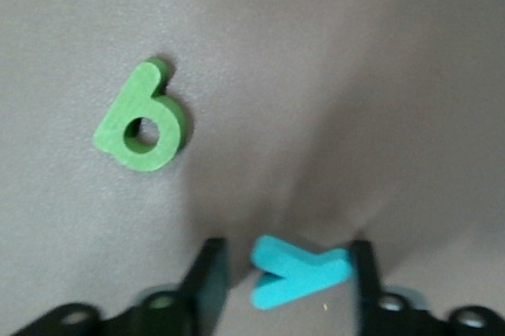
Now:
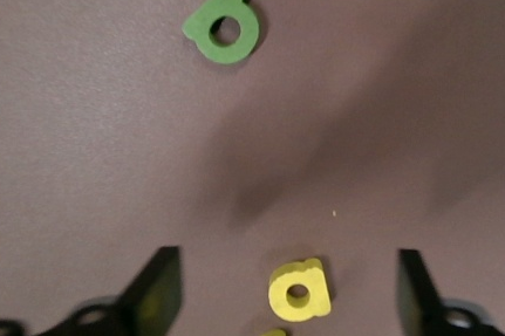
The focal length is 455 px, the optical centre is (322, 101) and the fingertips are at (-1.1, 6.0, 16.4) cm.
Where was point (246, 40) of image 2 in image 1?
[168, 140]
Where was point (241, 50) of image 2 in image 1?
[166, 152]
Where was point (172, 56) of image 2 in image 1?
[92, 173]
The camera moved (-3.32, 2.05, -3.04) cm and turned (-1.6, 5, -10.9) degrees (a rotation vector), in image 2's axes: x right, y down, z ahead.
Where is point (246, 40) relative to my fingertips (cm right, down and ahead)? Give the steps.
Same point in image 1: (168, 140)
Lens distortion: small
Corrected for the turn = (168, 140) rotated by (1.6, -5, 10.9) degrees = (119, 94)
Shift in x = 119 - 246 = -127 px
Pixels from centre = 119 - 322 = -203 px
Depth = (focal length * move right - pixels from centre * move ahead) / shift = (455 * (-3.32) - (-203) * (-3.04)) / (-127) = (-1510.6 - 617.12) / (-127) = -2127.72 / (-127) = 16.8 cm
Right of the camera = (x - centre x) * depth / focal length = (246 - 322) * 16.8 / 455 = -2.8 cm
Down from the camera = (y - centre y) * depth / focal length = (40 - 101) * 16.8 / 455 = -2.3 cm
Offset = (right, down, depth) - fingertips = (-2.8, -2.3, 16.8) - (-1.1, 6.0, 16.4) = (-1.7, -8.3, 0.4) cm
Would closing now pinch that exact spot? no
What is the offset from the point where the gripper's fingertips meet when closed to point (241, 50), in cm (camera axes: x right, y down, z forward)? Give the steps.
Same point in image 1: (166, 152)
Lens distortion: small
Corrected for the turn = (166, 152) rotated by (1.6, -5, 10.9) degrees = (115, 106)
Shift in x = 115 - 241 = -126 px
Pixels from centre = 115 - 322 = -207 px
Depth = (focal length * move right - pixels from centre * move ahead) / shift = (455 * (-3.32) - (-207) * (-3.04)) / (-126) = (-1510.6 - 629.28) / (-126) = -2139.88 / (-126) = 17.0 cm
Right of the camera = (x - centre x) * depth / focal length = (241 - 322) * 17.0 / 455 = -3.0 cm
Down from the camera = (y - centre y) * depth / focal length = (50 - 101) * 17.0 / 455 = -1.9 cm
Offset = (right, down, depth) - fingertips = (-3.0, -1.9, 17.0) - (-1.1, 6.0, 16.4) = (-1.9, -7.9, 0.6) cm
Would closing now pinch that exact spot? no
